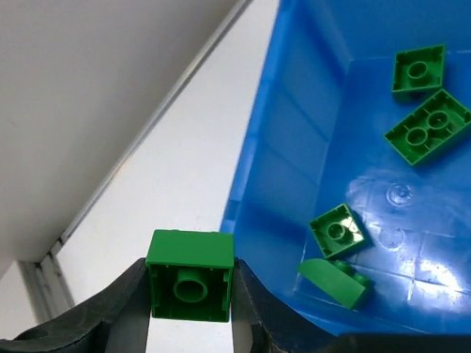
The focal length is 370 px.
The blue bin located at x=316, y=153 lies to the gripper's right.
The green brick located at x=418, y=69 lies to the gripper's right.
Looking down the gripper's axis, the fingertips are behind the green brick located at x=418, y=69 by 17.3 cm.
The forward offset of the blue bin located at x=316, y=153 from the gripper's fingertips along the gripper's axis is 14.7 cm.
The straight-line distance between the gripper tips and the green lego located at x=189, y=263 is 1.8 cm.
